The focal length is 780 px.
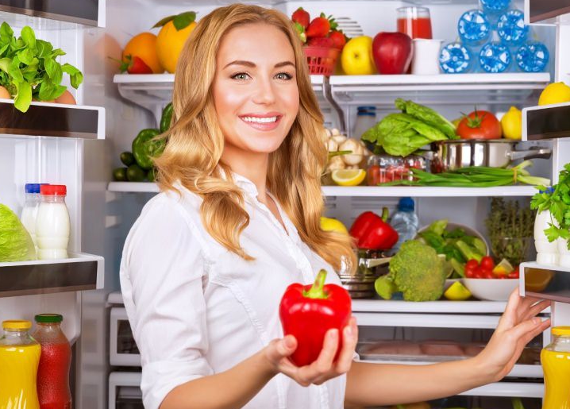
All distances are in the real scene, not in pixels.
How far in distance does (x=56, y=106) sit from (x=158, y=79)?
81cm

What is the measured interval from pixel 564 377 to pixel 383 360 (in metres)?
0.81

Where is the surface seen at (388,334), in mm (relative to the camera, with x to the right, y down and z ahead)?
(375, 472, 2830)

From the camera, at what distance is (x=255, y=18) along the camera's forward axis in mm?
1328

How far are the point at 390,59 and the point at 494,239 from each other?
0.70 metres

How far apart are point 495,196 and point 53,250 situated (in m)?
1.53

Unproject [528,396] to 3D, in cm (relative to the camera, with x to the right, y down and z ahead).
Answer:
(75, 60, 241)

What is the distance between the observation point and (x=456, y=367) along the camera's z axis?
1373 millimetres

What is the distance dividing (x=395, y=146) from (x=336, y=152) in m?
0.19

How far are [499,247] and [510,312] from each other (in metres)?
1.26

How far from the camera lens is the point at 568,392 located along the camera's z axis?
1.74 meters

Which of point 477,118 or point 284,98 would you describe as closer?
point 284,98

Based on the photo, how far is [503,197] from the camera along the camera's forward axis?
2785 mm

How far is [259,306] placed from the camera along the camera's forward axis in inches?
46.7

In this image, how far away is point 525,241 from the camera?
2585 millimetres

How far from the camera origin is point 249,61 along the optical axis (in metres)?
1.28

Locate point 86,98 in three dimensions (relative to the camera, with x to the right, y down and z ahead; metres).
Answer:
(-0.59, -0.32, 2.34)

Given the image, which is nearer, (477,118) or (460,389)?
(460,389)

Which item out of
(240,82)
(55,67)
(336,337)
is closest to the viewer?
(336,337)

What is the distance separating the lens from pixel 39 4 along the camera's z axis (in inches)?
69.5

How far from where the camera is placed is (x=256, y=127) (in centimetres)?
127

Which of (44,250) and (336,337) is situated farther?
(44,250)

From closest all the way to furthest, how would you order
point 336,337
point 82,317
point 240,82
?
point 336,337 → point 240,82 → point 82,317
